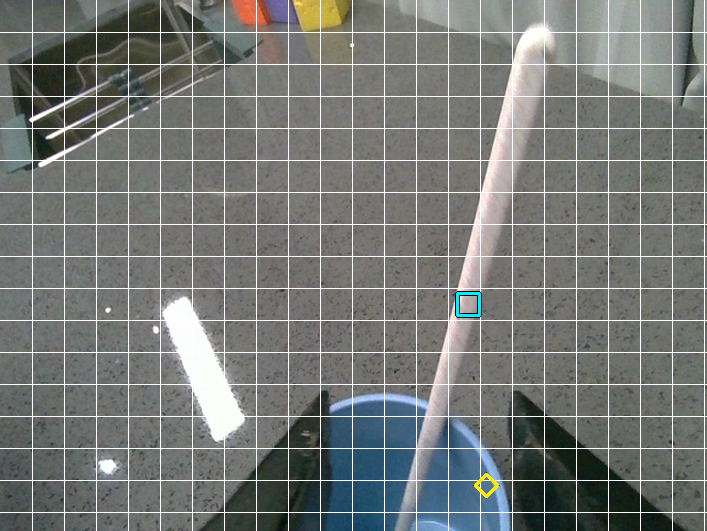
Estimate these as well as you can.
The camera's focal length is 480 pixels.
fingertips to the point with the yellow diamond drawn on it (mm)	59
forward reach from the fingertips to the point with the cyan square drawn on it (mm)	9
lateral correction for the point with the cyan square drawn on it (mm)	right by 12
